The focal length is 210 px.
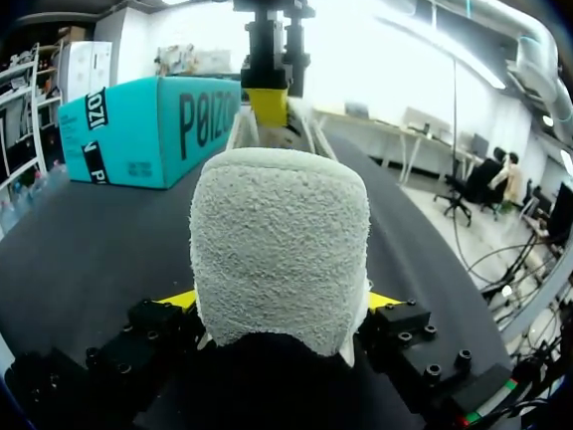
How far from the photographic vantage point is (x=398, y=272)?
0.596 ft

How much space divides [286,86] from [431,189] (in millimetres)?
3496

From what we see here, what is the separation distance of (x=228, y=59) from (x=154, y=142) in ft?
8.765

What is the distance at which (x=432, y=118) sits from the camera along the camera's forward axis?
8.633 ft

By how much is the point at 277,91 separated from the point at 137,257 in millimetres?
178

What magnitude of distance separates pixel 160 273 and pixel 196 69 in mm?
3137

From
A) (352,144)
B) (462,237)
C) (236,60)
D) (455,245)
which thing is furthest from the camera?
(236,60)

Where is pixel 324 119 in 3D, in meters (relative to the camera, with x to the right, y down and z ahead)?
(0.467, -1.144, 2.324)

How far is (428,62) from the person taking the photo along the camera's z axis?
2.098 m

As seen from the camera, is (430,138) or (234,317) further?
(430,138)

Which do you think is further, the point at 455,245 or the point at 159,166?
the point at 455,245

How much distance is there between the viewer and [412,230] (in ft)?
0.822

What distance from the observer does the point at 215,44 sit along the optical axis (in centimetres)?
216.0

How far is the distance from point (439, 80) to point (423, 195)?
2076 millimetres

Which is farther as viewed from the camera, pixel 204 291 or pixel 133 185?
pixel 133 185

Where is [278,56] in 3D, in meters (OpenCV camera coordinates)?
(-0.004, -0.086, 0.090)

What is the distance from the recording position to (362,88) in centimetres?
249.3

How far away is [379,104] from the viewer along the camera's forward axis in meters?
2.601

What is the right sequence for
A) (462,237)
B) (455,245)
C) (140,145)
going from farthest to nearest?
(462,237) → (455,245) → (140,145)

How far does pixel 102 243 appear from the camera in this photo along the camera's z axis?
15.6 centimetres

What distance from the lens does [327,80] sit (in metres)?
2.461

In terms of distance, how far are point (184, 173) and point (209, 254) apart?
290 mm

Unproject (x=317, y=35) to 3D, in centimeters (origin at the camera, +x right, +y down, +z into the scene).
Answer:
(45.2, -247.8, 208.9)
